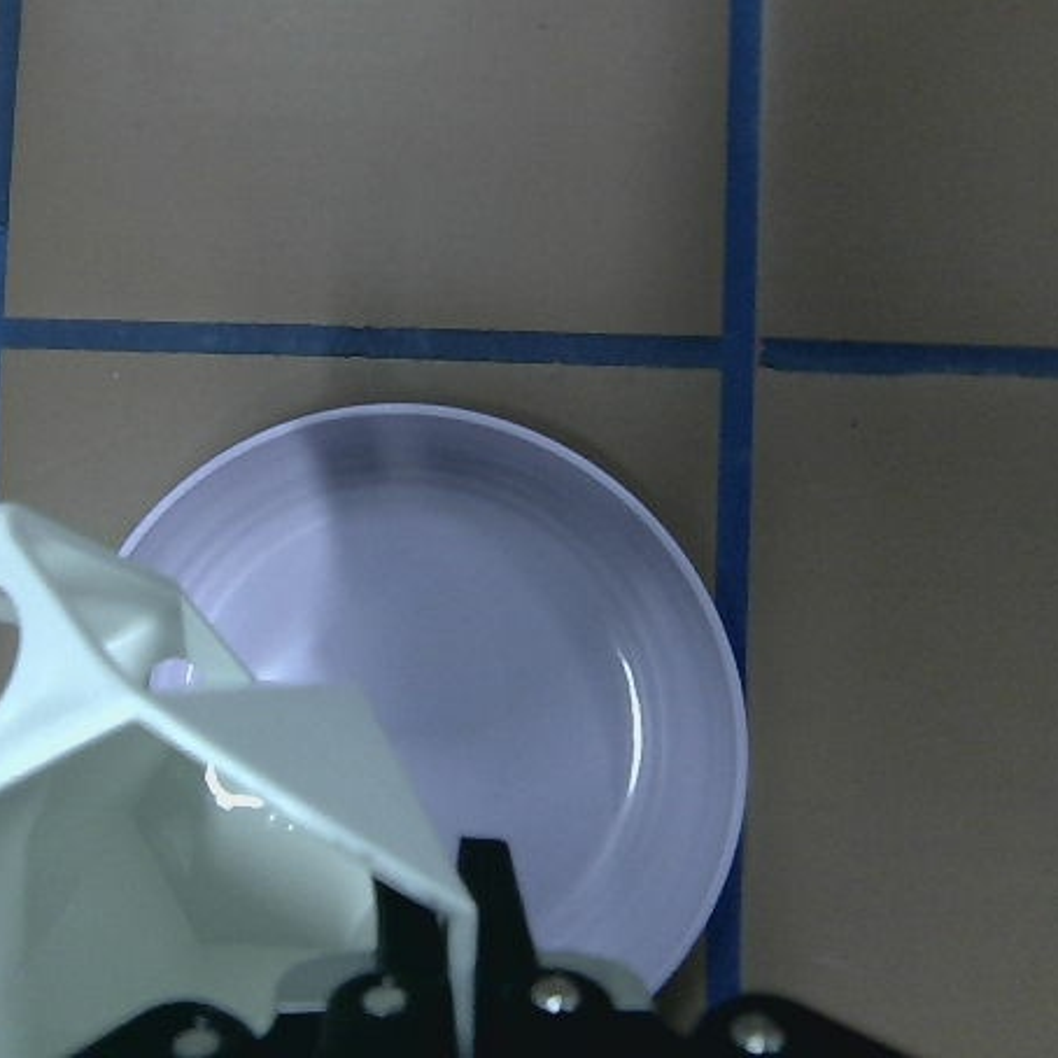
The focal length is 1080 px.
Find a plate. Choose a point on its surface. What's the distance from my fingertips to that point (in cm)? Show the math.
Where the fingertips would meet: at (453, 889), depth ~ 16.0 cm
Plate: at (434, 558), depth ~ 33.2 cm
Forward = object depth - fingertip depth = 33.2 - 16.0 = 17.2 cm
Right of the fingertips ~ 0.7 cm
Down from the fingertips ~ -4.0 cm
Straight-line distance = sqrt(forward**2 + right**2 + down**2) = sqrt(17.2**2 + 0.7**2 + (-4.0)**2) = 17.7 cm
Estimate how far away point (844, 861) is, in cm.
32.9
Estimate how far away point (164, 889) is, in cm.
21.6
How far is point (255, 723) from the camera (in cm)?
15.7
